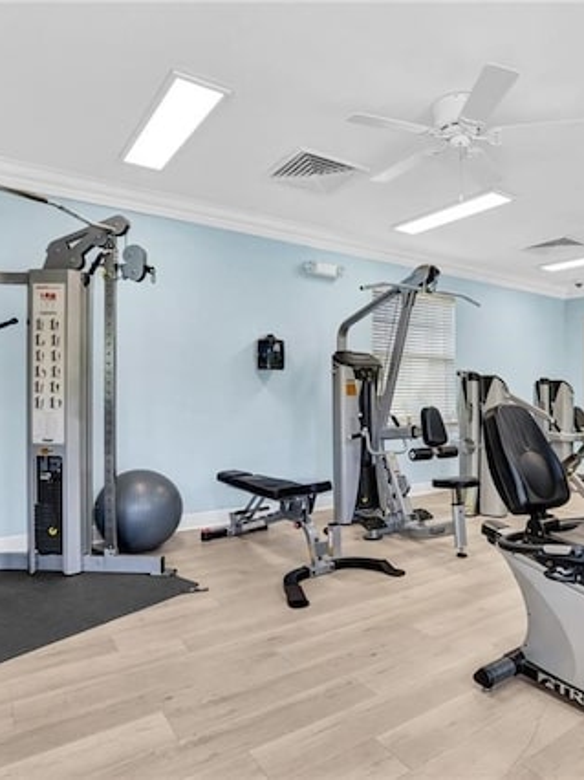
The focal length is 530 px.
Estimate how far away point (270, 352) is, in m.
4.680
